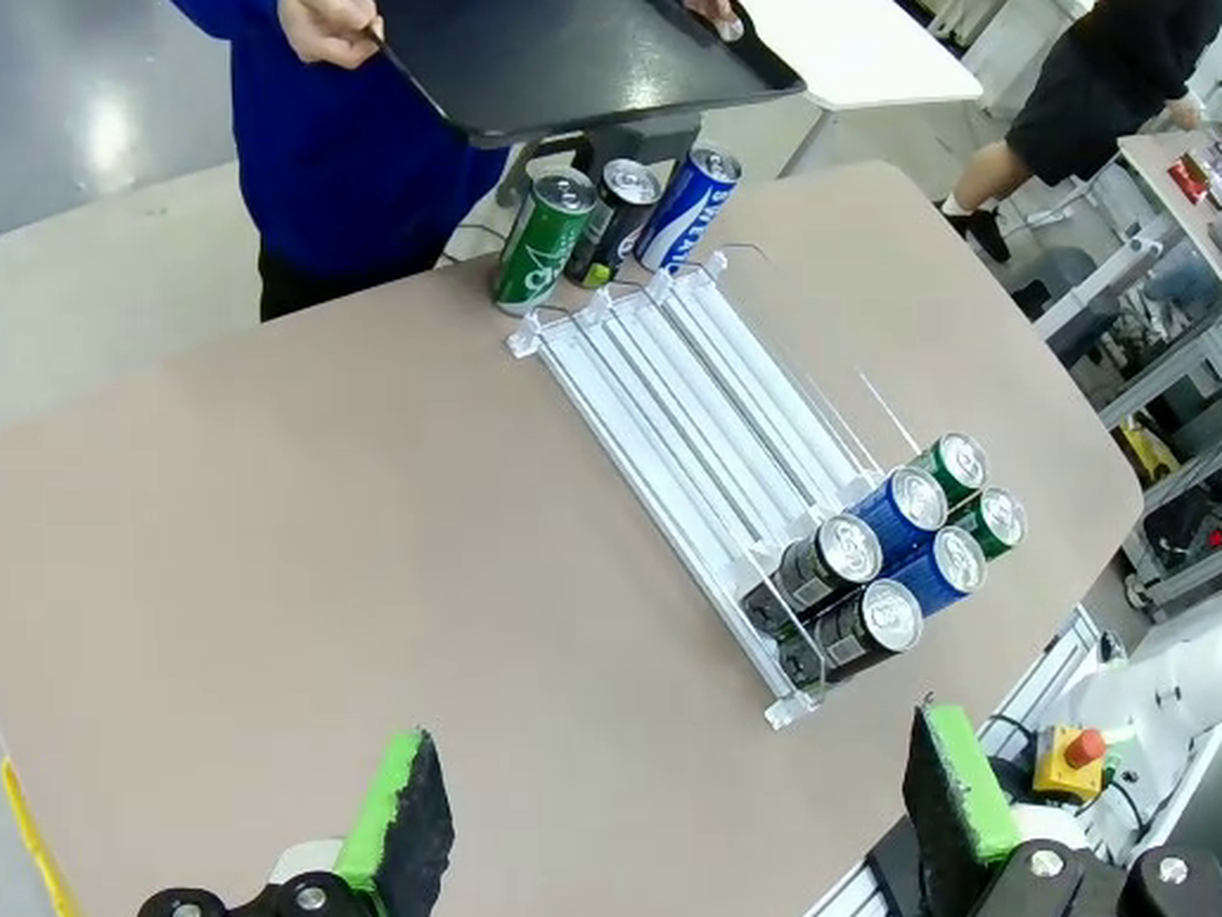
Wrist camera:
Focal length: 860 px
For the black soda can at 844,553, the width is 47 millimetres.
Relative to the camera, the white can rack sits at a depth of 729 millimetres.
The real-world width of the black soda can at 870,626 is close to 50 millimetres.
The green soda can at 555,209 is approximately 46 millimetres in width.
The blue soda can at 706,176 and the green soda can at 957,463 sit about 322 millimetres from each other.
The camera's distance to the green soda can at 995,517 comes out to 622 millimetres.
